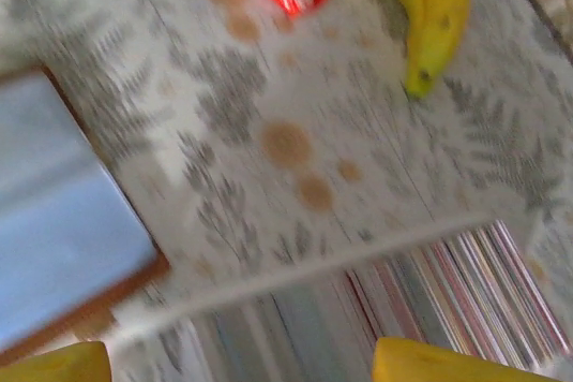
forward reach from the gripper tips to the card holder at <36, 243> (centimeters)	12.5
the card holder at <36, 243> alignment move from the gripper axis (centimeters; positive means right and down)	[-10.8, 4.4]
